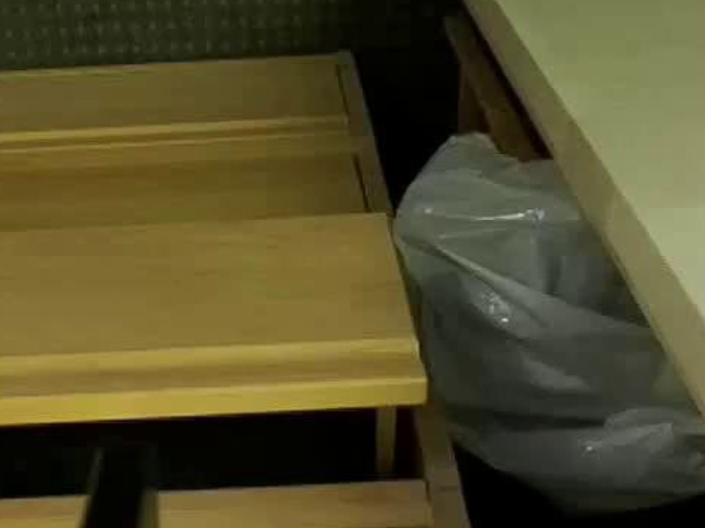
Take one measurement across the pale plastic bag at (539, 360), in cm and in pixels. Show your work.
Actual size ≈ 29.0 cm
Endpoints: (427, 165), (624, 507)
Apparent size = √((624 - 427)² + (507 - 165)²) = 395 px
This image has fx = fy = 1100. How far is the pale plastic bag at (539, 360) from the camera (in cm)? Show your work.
Distance from the camera = focal length · actual size / apparent size = 1100 · 29.0 / 395 = 80.8 cm
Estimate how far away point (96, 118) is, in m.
1.109
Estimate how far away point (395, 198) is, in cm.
131.4
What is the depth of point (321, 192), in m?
0.944
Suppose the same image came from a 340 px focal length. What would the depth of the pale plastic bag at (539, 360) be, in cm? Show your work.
Distance from the camera = focal length · actual size / apparent size = 340 · 29.0 / 395 = 25.0 cm
